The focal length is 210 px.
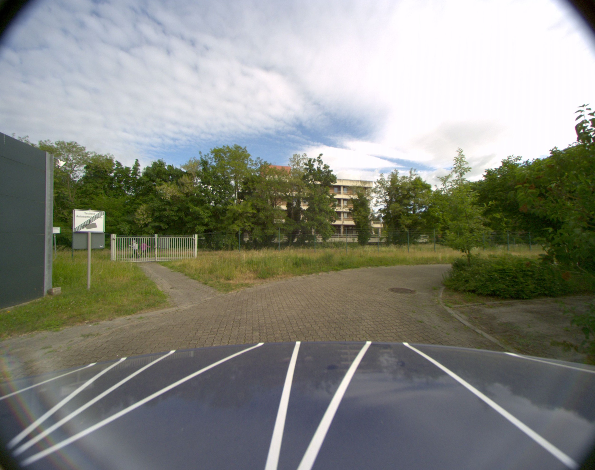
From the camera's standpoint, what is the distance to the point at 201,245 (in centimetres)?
2972

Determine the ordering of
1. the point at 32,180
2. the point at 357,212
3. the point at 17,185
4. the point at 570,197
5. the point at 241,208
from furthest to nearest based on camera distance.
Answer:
the point at 357,212 → the point at 241,208 → the point at 32,180 → the point at 17,185 → the point at 570,197

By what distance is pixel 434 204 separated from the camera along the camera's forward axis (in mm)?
6608

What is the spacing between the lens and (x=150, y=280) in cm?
870

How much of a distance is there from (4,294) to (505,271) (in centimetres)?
1172

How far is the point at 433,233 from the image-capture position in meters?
31.7

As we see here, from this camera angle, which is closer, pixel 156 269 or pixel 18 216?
pixel 18 216

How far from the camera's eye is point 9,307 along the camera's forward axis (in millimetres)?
4590

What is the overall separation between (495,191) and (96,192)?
35847 millimetres

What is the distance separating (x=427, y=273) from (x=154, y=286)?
12052mm

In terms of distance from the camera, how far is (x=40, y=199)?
17.1 feet

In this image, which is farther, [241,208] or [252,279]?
[241,208]

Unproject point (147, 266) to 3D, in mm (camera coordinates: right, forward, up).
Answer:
(-10042, 13851, -1935)

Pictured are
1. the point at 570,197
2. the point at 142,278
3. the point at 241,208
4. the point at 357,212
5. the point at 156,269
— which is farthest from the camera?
the point at 357,212

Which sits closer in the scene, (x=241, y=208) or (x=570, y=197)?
(x=570, y=197)

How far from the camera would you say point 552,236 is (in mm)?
2589

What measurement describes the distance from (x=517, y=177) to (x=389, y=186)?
2859 cm

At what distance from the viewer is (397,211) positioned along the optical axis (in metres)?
29.8

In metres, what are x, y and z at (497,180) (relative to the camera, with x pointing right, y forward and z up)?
(7.36, 7.73, 2.12)

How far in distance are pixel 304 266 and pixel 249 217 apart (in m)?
18.0

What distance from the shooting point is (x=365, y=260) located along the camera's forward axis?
1375cm

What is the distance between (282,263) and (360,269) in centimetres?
439

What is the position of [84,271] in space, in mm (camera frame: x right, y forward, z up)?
(-7505, 7328, -1202)
